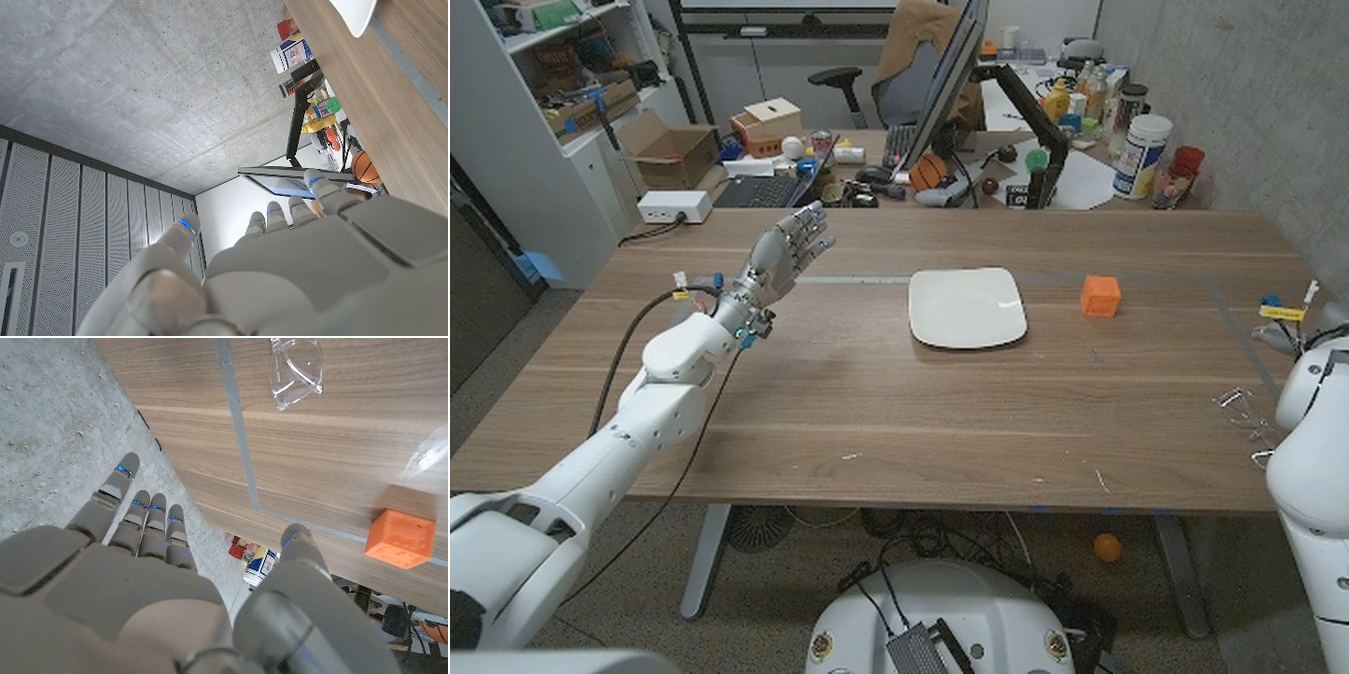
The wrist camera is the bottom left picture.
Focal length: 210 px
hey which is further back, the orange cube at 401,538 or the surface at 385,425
The orange cube at 401,538, I'd say.
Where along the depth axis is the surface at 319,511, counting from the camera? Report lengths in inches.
I'd say 16.8 in.
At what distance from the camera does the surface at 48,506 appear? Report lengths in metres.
The depth is 0.297 m.
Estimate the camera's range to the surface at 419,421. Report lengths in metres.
0.235 m.
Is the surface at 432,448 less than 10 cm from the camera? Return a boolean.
false
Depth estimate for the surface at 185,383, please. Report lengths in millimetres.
Approximately 300 mm.
